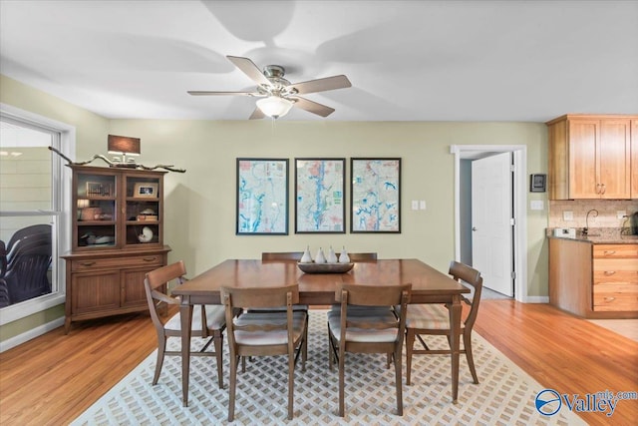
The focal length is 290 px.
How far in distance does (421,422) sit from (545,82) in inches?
115

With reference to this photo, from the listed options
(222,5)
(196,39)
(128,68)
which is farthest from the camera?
(128,68)

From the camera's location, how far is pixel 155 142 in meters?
3.71

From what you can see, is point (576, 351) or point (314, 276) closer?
point (314, 276)

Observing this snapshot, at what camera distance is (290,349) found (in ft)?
5.60

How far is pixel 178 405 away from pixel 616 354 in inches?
135

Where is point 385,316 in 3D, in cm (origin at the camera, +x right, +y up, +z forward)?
(48, -74, 211)

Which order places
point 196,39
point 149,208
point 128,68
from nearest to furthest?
1. point 196,39
2. point 128,68
3. point 149,208

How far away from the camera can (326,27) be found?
183cm

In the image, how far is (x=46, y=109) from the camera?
2879 millimetres

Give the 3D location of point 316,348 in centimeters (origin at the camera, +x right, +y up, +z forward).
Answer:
(-2, -117, 254)

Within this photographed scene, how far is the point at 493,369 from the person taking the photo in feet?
7.26

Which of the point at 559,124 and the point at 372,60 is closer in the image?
the point at 372,60

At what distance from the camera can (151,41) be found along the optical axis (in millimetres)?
1999

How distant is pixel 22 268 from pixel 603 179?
6317 millimetres

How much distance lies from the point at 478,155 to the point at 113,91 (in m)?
5.11

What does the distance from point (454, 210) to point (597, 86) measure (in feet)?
5.77

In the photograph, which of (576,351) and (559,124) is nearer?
(576,351)

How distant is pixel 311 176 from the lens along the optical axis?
3.73m

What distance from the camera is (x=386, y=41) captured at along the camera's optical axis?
1993mm

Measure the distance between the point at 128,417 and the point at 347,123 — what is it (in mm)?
3451

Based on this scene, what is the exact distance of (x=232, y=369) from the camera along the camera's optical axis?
169 cm

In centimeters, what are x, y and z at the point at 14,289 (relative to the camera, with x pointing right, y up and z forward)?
(-282, -71, 272)
